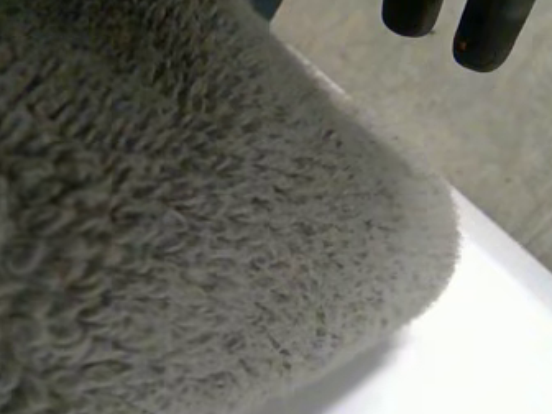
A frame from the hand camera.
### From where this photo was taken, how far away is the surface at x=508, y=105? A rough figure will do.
64 cm

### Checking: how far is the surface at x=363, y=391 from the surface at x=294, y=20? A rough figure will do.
66 cm

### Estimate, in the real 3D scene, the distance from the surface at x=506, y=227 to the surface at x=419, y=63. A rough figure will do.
19 cm

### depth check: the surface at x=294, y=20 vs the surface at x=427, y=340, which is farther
The surface at x=294, y=20

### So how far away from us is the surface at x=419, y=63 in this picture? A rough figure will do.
69 cm

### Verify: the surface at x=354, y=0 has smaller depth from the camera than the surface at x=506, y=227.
No

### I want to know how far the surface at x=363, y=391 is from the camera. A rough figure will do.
19 cm

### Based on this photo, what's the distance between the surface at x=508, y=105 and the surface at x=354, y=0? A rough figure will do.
21 cm

